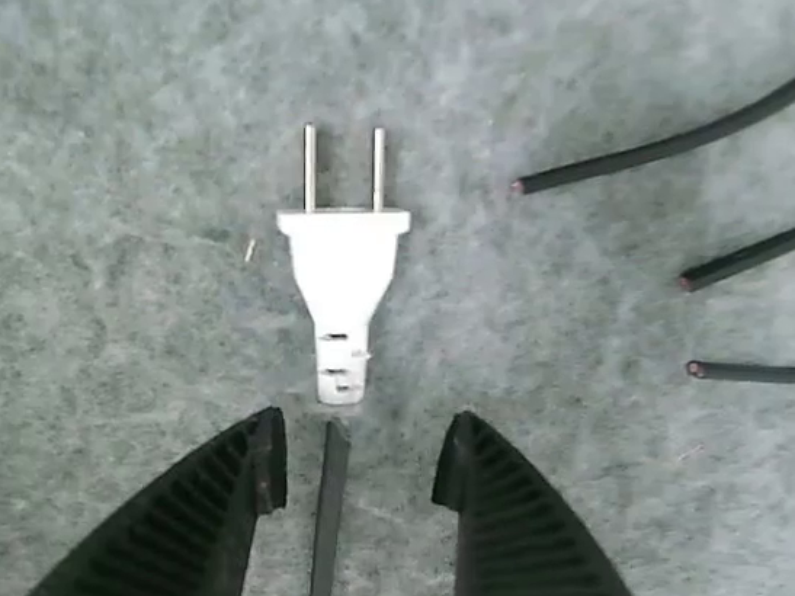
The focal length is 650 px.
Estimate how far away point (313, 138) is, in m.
0.125
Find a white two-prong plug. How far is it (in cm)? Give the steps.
Location: (345, 246)
Endpoints: (291, 249), (392, 276)
Size in the image = sqrt((392 - 291)^2 + (276 - 249)^2) = 105 px
Physical size ≈ 2.1 cm
Depth = focal length * physical size / size in the image = 650 * 2.1 / 105 = 13.0 cm
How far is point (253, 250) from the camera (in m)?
0.134
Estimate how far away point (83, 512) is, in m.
0.151
